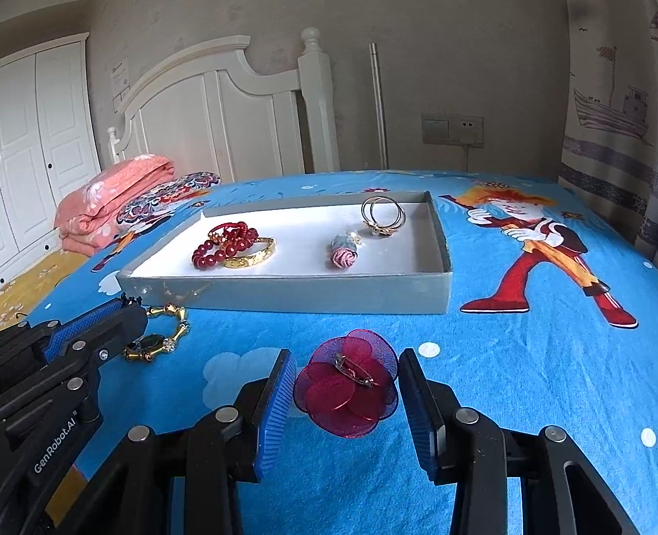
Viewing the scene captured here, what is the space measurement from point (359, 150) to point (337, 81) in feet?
0.79

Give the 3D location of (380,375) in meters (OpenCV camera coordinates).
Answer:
(0.020, 0.042, 0.112)

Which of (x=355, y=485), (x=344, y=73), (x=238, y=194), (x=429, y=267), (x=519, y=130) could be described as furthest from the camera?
(x=344, y=73)

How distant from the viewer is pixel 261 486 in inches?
4.18

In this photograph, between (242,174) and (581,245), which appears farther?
(242,174)

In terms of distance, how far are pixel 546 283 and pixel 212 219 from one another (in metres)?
0.39

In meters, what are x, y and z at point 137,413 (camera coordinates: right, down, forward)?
(-0.121, 0.088, 0.144)

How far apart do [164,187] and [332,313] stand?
98.3 centimetres

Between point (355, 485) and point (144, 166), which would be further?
point (144, 166)

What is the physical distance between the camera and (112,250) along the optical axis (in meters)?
0.43

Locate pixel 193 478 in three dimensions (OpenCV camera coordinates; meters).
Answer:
(-0.030, 0.044, 0.048)

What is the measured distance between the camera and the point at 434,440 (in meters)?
0.06

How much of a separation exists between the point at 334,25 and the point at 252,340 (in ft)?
3.12

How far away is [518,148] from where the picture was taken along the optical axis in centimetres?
66.7

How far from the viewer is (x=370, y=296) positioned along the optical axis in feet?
0.62

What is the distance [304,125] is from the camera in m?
0.91

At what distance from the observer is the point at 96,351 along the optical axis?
0.339 feet

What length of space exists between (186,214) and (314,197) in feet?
0.94

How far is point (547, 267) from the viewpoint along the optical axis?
217 mm

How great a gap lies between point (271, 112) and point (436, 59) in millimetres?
548

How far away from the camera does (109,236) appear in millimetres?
950

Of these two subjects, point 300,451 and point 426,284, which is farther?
point 426,284

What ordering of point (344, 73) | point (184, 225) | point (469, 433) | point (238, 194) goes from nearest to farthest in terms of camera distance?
point (469, 433) → point (184, 225) → point (238, 194) → point (344, 73)
